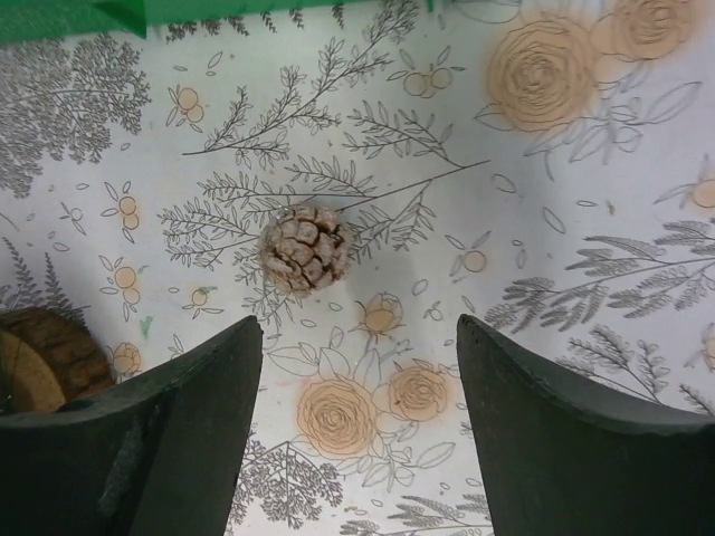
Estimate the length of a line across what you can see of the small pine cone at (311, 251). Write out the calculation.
Real size ≈ 3.6 cm
Opposite edges: (260, 248), (346, 254)
Size in pixels = √((346 − 260)² + (254 − 248)²) = 86 px
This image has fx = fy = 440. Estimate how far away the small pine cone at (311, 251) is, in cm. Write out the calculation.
Distance = focal length × real size / size in pixels = 440 × 3.6 / 86 = 18.4 cm
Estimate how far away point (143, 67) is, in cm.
20.4
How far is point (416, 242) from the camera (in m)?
0.19
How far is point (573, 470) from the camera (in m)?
0.07
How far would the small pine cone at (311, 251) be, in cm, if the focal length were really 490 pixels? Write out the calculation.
Distance = focal length × real size / size in pixels = 490 × 3.6 / 86 = 20.5 cm
